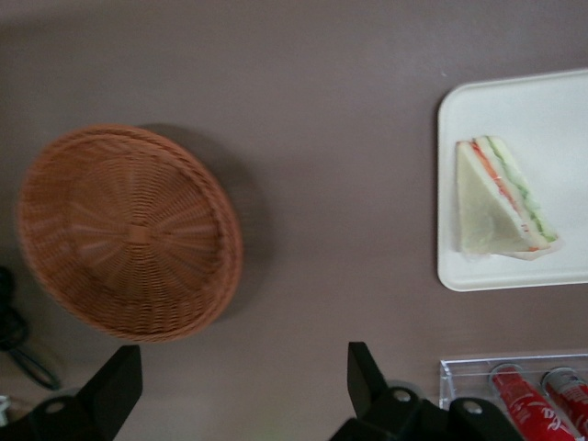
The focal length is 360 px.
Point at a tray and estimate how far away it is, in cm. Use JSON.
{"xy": [537, 112], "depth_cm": 41.5}
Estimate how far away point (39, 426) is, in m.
0.091
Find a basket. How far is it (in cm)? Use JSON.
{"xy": [131, 243], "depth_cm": 49.1}
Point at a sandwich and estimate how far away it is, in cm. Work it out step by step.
Pixel: (503, 220)
Edge pixels: (502, 141), (510, 252)
Size in the image = sqrt((510 - 502)^2 + (252 - 141)^2) = 111 px
Physical size ≈ 13.5 cm
Depth = focal length * physical size / size in the image = 360 * 13.5 / 111 = 43.8 cm
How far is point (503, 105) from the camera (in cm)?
41.6
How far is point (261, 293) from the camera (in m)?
0.519
